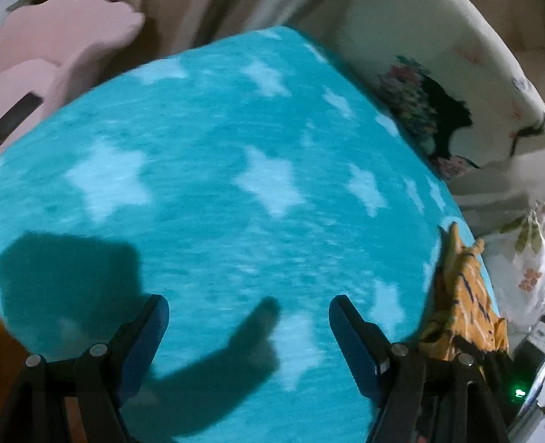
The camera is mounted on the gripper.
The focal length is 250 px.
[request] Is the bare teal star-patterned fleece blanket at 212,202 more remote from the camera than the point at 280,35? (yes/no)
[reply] No
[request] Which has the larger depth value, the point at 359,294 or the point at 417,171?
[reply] The point at 417,171
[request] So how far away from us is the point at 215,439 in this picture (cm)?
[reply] About 10.2 cm
